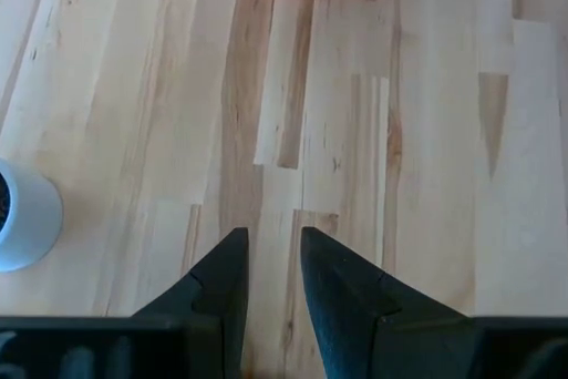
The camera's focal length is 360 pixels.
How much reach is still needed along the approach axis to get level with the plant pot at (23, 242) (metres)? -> 0.168
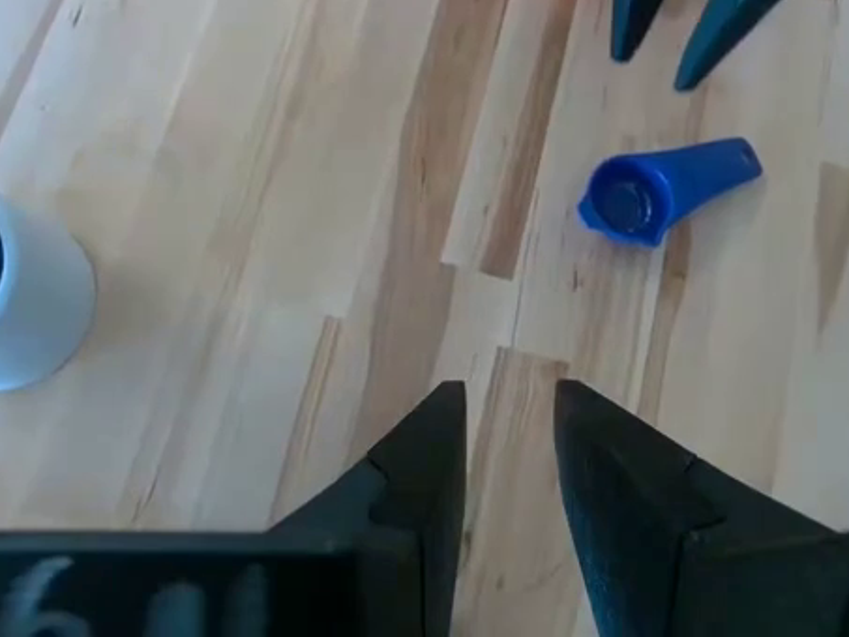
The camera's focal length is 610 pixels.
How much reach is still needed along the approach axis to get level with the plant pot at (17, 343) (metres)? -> 0.163
